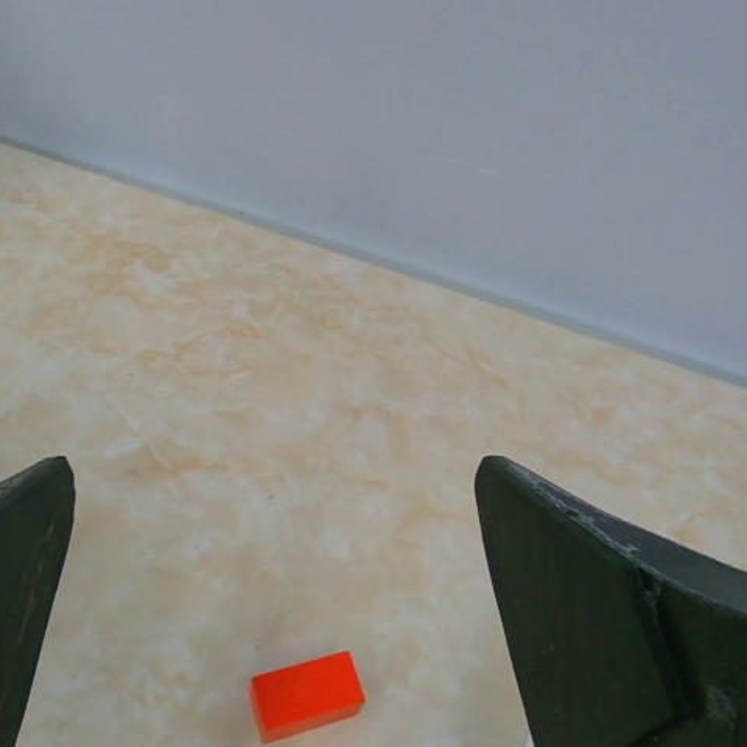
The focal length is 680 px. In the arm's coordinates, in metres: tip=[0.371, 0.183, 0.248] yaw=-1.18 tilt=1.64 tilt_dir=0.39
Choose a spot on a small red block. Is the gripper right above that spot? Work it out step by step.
Small red block: pixel (308, 693)
Spot straight below the gripper: below the image
Error right in the image ≈ 0.033 m
Error up in the image ≈ 0.025 m
Image right, in the arm's axes = (cos(yaw), sin(yaw)) = (cos(-1.18), sin(-1.18)) = (0.381, -0.925)
Image up, in the arm's axes = (-sin(yaw), cos(yaw)) = (0.925, 0.381)
Move = error right × image right + error up × image up = 0.033 × (0.381, -0.925) + 0.025 × (0.925, 0.381) = (0.036, -0.021) m
New position = tip + move = (0.371, 0.183) + (0.036, -0.021) = (0.407, 0.162) m
Distance to move = √(0.036² + (-0.021)²) = 0.042 m
Lined up (within 0.02 m)? 0.042 ≥ 0.02, so no
